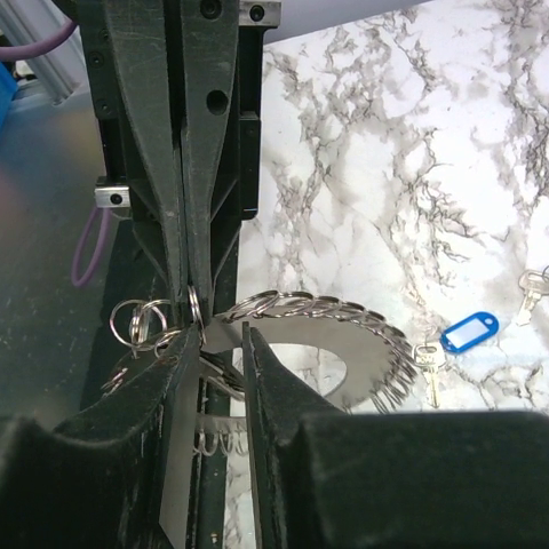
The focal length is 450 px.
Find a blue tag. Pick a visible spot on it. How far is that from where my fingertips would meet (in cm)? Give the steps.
Where the fingertips would meet: at (220, 336), depth ≈ 14.9 cm
Blue tag: at (478, 326), depth ≈ 36.3 cm
Ahead = object depth - fingertip depth = 36.3 - 14.9 = 21.4 cm
Right of the fingertips ≈ 20.1 cm
Down from the fingertips ≈ 2.1 cm
Distance = √(ahead² + right² + down²) = √(21.4² + 20.1² + 2.1²) = 29.4 cm
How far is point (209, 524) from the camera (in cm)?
35.2
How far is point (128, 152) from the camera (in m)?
0.192
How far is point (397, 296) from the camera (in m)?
0.401
